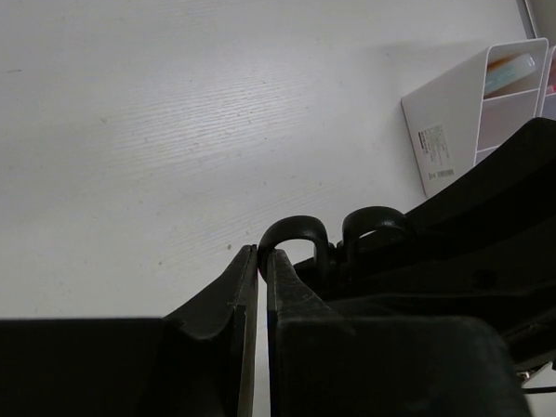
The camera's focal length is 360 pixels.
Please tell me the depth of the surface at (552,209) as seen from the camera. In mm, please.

123 mm

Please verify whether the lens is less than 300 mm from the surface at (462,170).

no

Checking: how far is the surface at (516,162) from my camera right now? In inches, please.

5.1 in

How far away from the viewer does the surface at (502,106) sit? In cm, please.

44.4 cm

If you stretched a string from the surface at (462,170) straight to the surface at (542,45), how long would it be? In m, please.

0.153 m

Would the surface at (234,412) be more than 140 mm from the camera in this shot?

no

